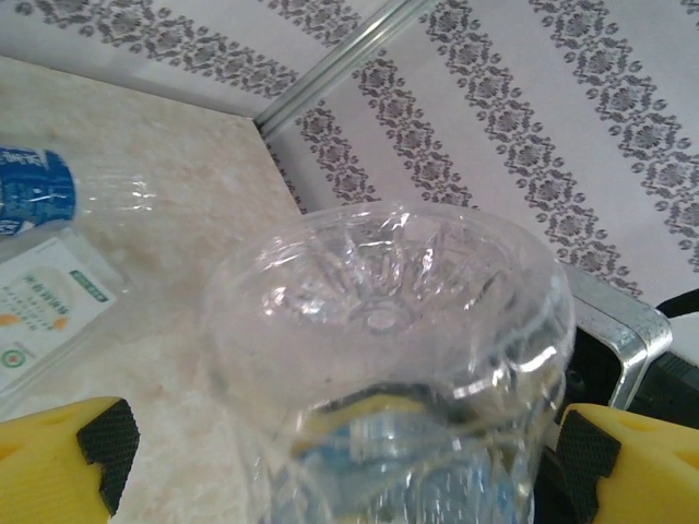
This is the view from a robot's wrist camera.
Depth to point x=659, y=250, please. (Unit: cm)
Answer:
57cm
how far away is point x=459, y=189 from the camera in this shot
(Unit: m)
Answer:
0.68m
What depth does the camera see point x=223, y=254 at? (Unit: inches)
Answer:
20in
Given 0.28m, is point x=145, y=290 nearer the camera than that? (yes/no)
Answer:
no
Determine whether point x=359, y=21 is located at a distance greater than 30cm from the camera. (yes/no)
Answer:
yes
